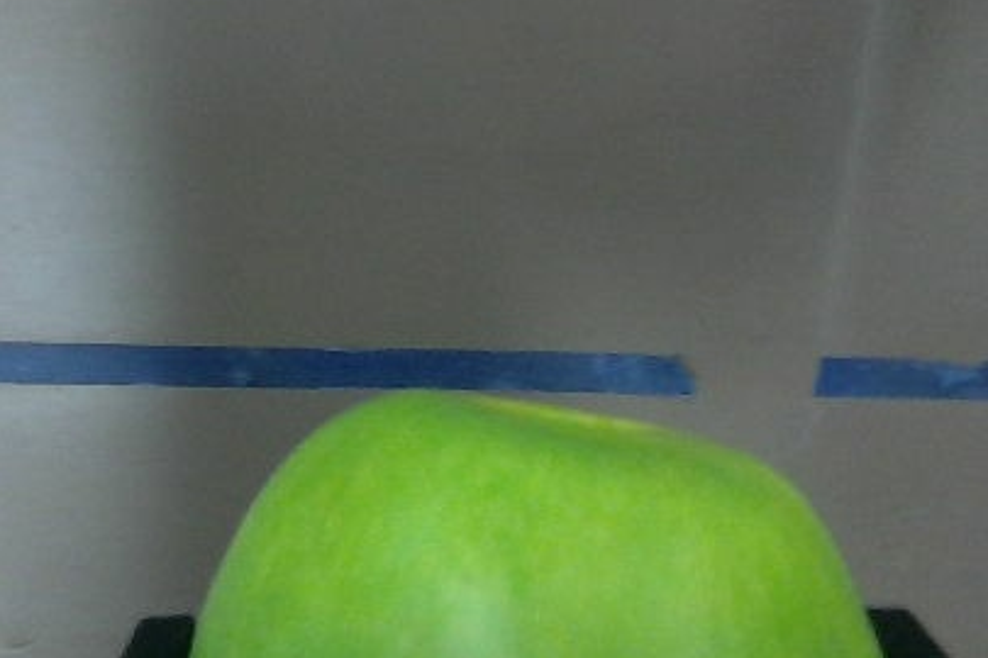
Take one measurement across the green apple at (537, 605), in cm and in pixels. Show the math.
Real size ≈ 11.4 cm
Opposite edges: (203, 605), (862, 605)
Size in the image = 862 - 203 = 659 px
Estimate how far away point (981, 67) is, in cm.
24.7
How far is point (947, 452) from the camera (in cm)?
26.9
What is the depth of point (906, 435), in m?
0.268
